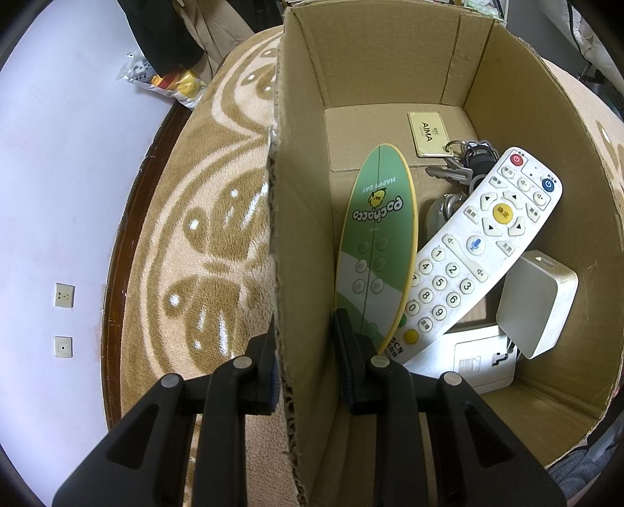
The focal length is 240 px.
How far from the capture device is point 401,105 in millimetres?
170

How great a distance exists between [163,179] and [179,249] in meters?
0.113

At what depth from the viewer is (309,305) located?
0.082 meters

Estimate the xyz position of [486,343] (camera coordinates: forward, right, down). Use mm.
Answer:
(115, 113, 56)

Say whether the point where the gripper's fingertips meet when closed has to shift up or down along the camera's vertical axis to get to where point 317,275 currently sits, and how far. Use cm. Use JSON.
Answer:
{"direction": "up", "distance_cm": 2.6}

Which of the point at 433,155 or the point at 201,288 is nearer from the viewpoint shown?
the point at 433,155

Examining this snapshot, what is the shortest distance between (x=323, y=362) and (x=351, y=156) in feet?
0.482

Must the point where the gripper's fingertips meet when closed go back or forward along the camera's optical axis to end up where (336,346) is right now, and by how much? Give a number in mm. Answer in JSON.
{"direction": "back", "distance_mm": 37}

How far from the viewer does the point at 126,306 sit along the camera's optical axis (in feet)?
0.762

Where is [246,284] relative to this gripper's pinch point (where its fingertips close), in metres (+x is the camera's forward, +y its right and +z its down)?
(0.054, -0.049, -0.011)

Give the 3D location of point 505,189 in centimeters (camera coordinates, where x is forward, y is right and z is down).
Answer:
(8.7, 9.8, -3.3)

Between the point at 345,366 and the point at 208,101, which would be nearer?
the point at 345,366

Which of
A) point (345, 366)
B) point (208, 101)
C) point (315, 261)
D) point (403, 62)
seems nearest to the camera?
point (345, 366)

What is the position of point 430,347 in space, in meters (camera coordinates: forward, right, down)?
(0.125, 0.074, 0.056)

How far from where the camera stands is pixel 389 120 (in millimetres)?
170

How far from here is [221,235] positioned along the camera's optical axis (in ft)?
0.672

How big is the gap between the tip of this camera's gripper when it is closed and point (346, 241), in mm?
47

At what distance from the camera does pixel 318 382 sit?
0.081m

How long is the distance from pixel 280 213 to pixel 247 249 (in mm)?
136

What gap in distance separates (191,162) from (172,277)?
134mm

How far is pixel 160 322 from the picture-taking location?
205mm

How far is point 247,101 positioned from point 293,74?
205mm

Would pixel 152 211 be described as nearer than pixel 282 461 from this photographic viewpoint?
No

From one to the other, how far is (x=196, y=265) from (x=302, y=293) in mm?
165

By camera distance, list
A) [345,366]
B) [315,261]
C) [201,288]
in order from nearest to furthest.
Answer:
1. [345,366]
2. [315,261]
3. [201,288]

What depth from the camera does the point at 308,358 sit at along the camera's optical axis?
0.241 ft

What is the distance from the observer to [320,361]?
88 millimetres
